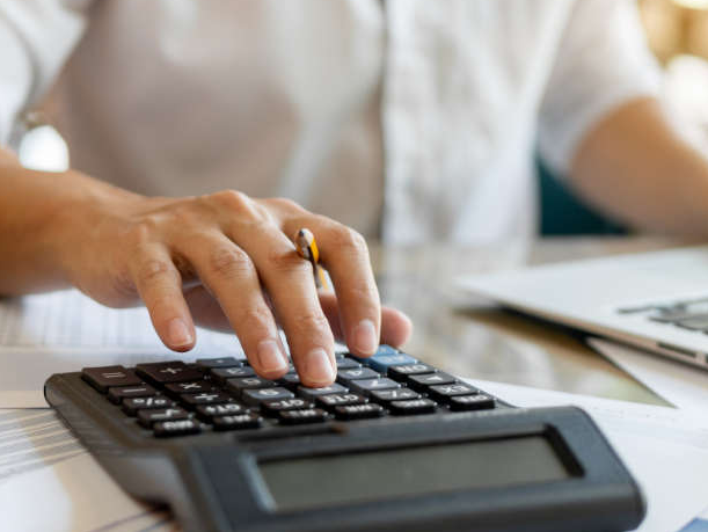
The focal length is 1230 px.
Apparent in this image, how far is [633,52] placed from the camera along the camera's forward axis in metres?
1.38

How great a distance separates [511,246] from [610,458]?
65 centimetres

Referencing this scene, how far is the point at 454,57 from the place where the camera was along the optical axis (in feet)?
3.97

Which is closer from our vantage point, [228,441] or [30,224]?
[228,441]

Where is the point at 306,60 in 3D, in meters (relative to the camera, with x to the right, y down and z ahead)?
(-0.04, -0.19, 1.11)

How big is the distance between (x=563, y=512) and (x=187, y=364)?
0.61 feet

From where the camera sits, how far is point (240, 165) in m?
1.15

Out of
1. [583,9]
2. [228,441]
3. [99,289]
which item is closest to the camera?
[228,441]

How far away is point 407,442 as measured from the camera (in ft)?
1.31

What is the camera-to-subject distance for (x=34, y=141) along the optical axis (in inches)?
117

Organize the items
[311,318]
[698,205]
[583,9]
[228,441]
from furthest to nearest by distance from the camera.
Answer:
[583,9] > [698,205] > [311,318] > [228,441]

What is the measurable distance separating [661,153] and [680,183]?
7 centimetres

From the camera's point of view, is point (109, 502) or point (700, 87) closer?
point (109, 502)

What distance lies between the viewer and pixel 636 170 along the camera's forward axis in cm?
128

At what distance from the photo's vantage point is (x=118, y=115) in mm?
1137

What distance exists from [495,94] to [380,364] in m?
0.80

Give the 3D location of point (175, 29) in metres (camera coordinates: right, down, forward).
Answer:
(-0.16, -0.21, 1.07)

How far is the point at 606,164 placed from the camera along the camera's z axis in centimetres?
132

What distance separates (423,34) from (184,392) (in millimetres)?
771

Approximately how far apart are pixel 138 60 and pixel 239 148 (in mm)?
125

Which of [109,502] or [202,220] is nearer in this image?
[109,502]

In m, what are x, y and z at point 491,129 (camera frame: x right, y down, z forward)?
(0.14, -0.14, 1.28)

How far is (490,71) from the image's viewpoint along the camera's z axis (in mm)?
1264
